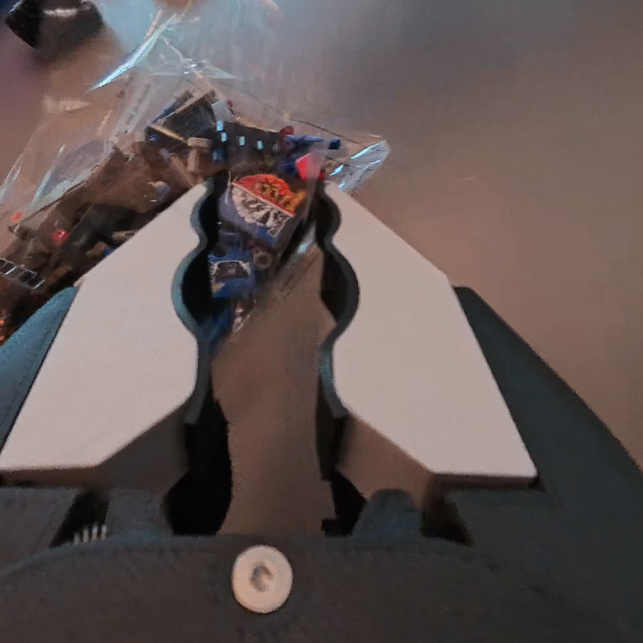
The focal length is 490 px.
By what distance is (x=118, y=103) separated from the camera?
252 millimetres

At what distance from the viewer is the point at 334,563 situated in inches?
2.20

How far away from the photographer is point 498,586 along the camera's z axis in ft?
0.185

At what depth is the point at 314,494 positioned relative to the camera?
16.7 cm

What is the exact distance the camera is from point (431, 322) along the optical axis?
0.089m

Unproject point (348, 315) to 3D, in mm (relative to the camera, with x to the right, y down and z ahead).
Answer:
(4, -2, 90)

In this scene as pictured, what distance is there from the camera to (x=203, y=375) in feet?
0.252

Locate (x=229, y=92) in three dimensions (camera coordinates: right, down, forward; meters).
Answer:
(-0.048, -0.119, 0.232)

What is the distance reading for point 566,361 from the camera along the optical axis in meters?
0.163

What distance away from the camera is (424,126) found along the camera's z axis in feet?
0.662

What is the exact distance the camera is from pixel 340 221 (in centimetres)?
11.3

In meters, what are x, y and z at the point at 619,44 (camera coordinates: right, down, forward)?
(0.118, -0.112, 0.194)
